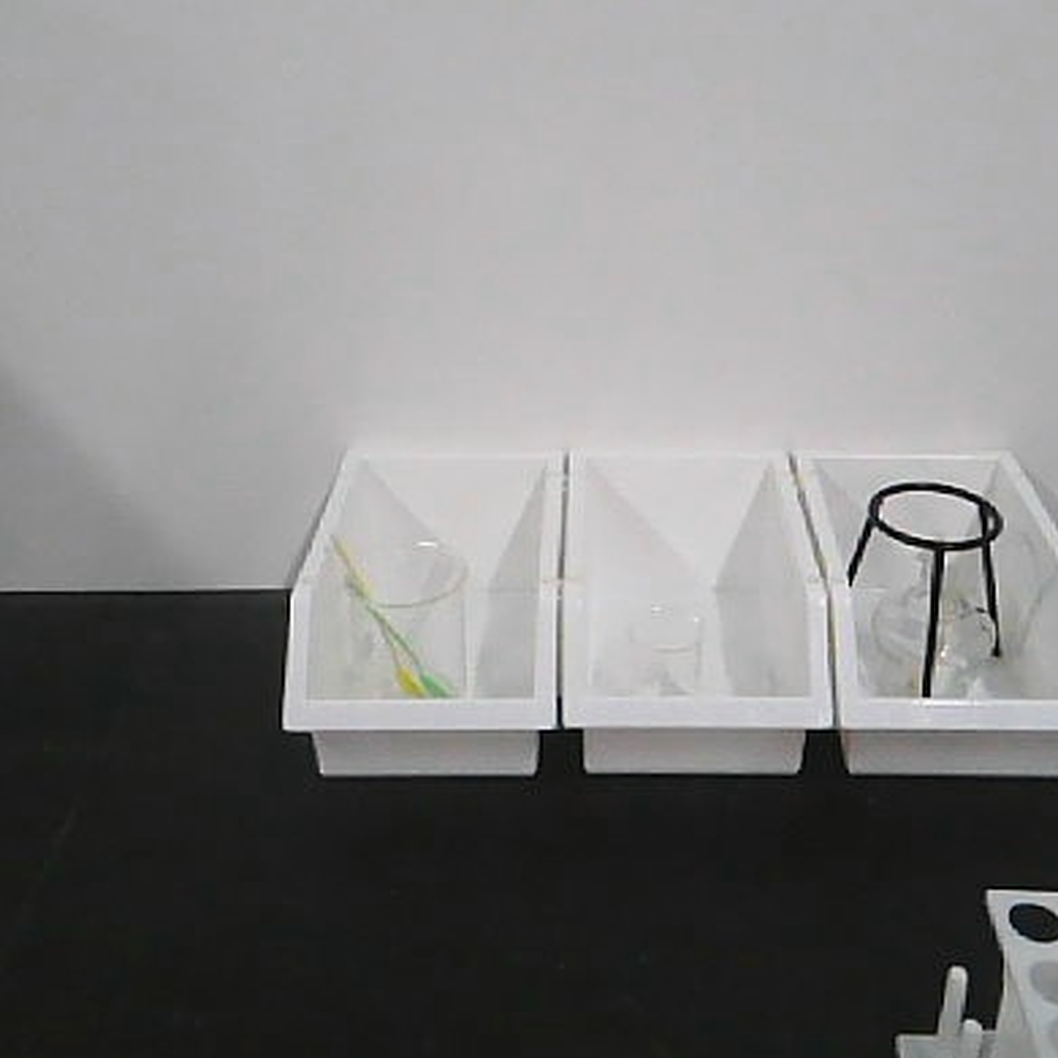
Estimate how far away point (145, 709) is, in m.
0.86
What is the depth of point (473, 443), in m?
0.94
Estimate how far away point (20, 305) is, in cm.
90.1
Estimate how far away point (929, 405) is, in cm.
92.5
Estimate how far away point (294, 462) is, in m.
0.94
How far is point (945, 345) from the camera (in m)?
0.91
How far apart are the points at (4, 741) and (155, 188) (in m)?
0.36
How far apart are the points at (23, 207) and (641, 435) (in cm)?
43.9
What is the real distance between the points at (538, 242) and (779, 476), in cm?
23.1
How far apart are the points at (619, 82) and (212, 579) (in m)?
0.47
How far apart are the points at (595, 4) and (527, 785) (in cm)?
47.5
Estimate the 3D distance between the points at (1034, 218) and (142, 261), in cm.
59.1
